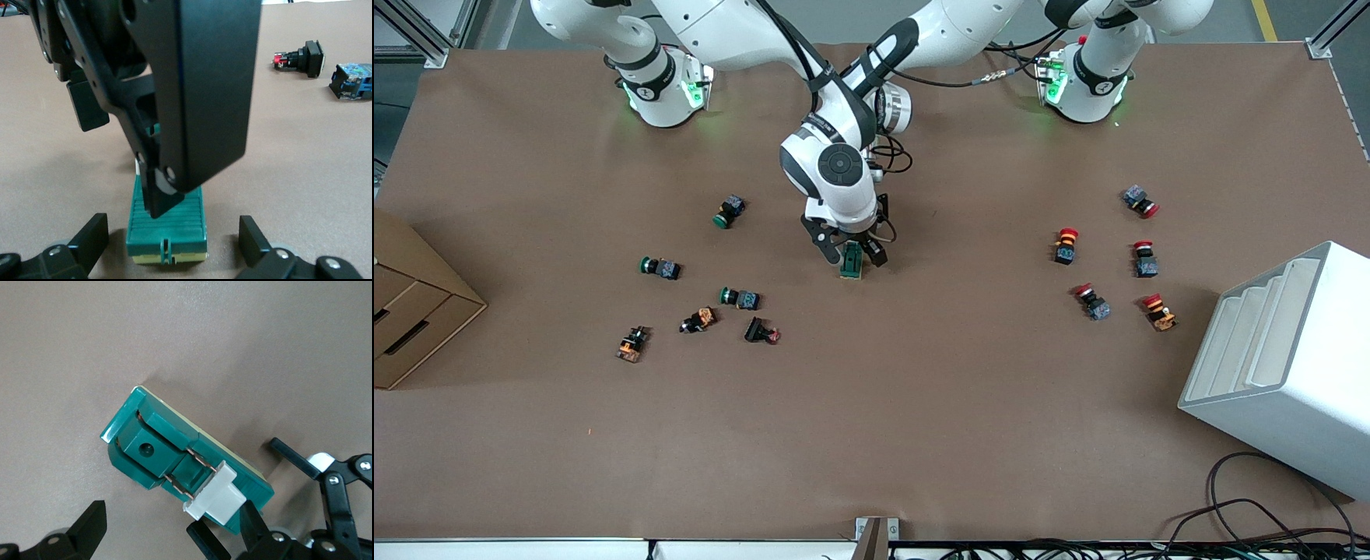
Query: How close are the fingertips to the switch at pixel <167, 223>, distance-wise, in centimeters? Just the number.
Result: 4.4
